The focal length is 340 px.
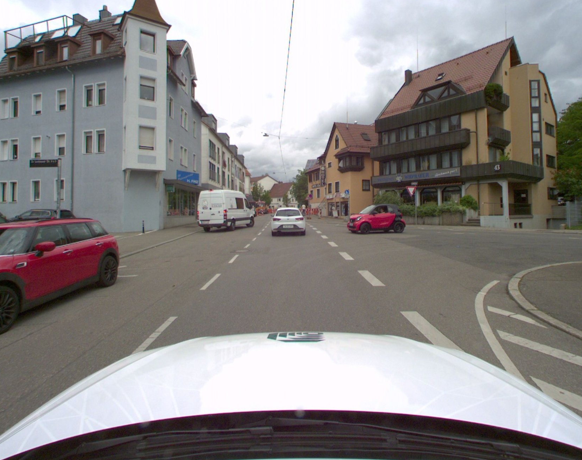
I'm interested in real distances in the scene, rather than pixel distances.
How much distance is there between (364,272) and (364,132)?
123ft

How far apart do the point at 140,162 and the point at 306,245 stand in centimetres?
1329

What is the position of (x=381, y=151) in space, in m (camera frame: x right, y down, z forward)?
(8.60, -7.35, 32.00)

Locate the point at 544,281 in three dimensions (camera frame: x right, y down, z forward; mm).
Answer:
(4717, 935, 6474)

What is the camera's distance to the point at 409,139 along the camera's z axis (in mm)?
29519

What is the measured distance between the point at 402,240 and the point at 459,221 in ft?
37.5

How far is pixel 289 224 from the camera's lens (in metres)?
16.6

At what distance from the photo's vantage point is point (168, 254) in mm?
11988

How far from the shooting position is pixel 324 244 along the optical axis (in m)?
13.2

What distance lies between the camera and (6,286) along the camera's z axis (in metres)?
4.72

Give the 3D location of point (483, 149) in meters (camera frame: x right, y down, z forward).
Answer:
(14.50, -5.96, 25.38)

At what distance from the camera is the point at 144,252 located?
42.9ft

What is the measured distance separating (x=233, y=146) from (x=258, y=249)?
2149 inches

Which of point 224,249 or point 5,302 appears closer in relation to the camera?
point 5,302

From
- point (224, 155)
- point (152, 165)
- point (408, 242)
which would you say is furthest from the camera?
point (224, 155)

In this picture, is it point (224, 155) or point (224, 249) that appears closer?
point (224, 249)

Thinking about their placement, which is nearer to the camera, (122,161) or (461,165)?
(122,161)

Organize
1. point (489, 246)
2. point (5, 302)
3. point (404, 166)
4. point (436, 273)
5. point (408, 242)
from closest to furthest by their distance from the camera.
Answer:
point (5, 302), point (436, 273), point (489, 246), point (408, 242), point (404, 166)

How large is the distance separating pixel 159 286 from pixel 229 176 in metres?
51.7

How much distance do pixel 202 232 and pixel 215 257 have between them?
1120cm

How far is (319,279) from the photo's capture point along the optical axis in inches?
283

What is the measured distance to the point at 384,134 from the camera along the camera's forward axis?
32903mm

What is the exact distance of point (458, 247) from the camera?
1158 centimetres
